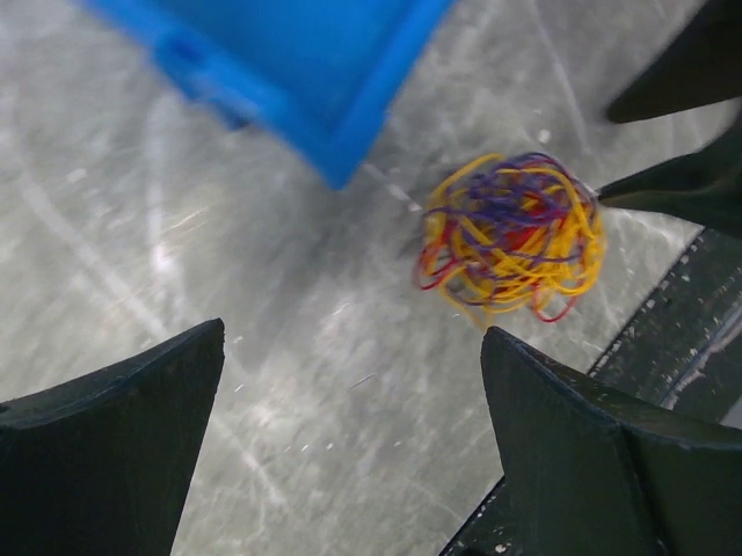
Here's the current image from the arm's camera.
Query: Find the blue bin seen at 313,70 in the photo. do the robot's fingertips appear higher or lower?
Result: lower
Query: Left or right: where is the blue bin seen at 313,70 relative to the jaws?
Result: left
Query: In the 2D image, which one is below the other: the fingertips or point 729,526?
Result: point 729,526
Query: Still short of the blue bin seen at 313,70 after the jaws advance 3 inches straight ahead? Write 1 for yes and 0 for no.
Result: 1
